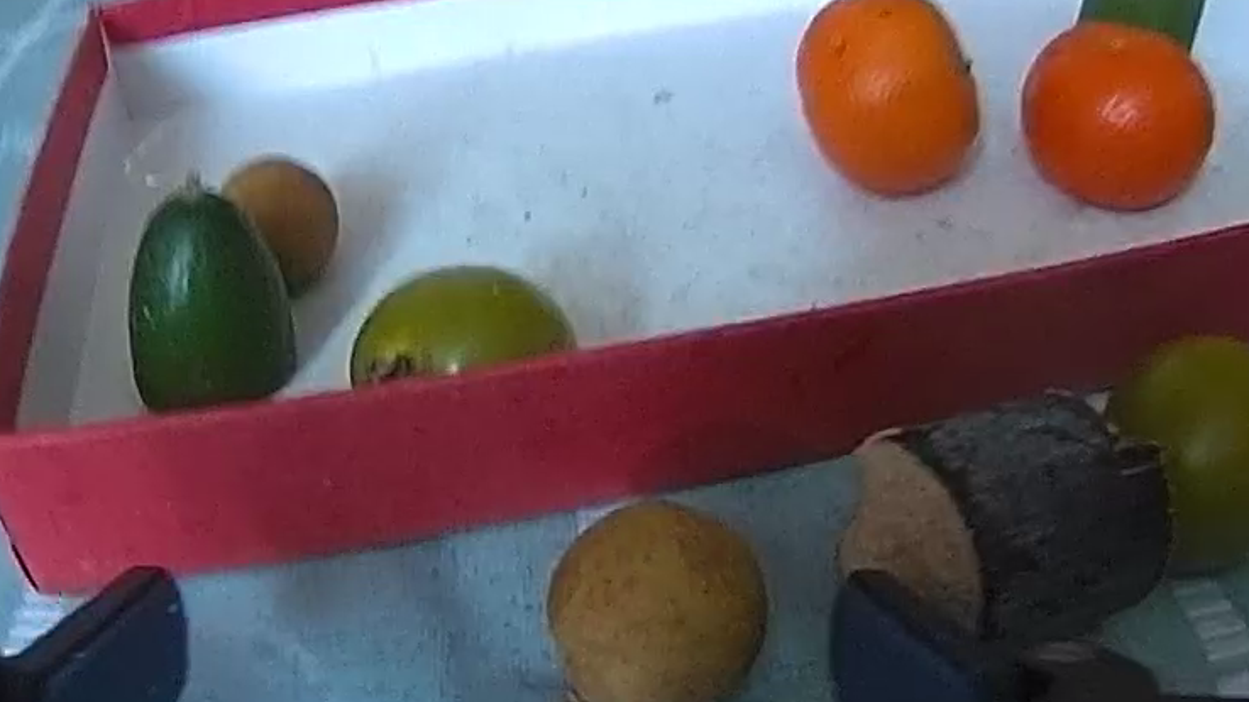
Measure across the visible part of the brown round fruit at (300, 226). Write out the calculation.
Real span ≈ 2.5 cm
Endpoints: (254, 160), (326, 264)
Span in pixels = sqrt((326 - 254)^2 + (264 - 160)^2) = 126 px
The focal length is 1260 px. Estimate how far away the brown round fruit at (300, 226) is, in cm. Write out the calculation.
Depth = focal length * real span / span in pixels = 1260 * 2.5 / 126 = 25.0 cm
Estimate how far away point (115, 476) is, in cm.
17.4
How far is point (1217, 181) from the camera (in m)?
0.26
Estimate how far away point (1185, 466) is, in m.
0.16
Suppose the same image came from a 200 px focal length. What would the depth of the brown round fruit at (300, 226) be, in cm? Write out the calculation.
Depth = focal length * real span / span in pixels = 200 * 2.5 / 126 = 4.0 cm
